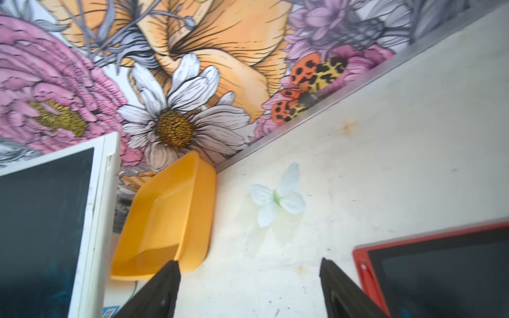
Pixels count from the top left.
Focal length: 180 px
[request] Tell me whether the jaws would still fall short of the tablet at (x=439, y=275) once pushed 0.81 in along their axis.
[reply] yes
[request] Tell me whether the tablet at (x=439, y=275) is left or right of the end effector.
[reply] right
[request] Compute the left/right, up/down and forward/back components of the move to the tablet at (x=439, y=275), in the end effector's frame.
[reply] right by 6.5 in; down by 2.4 in; forward by 1.5 in
